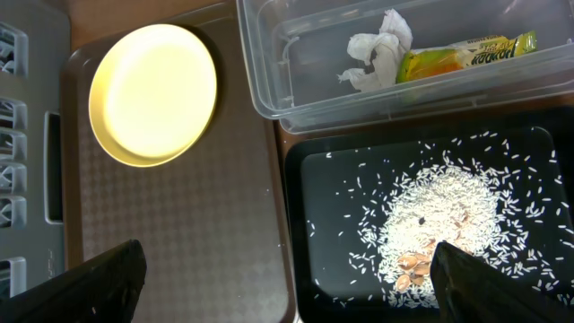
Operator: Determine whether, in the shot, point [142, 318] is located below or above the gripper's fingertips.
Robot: In the shot, point [142, 318] is below the gripper's fingertips.
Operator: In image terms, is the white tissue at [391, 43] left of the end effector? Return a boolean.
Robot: false
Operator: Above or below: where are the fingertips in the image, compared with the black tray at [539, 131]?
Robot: In the image, the fingertips are below the black tray at [539, 131].
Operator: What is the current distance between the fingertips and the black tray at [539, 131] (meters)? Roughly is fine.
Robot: 0.31 m from the fingertips.
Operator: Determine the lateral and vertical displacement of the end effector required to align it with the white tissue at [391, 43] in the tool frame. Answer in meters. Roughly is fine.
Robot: Go 0.10 m to the right and 0.06 m up.
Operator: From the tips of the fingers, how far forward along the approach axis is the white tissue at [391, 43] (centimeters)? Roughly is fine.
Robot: Estimated 23 cm.
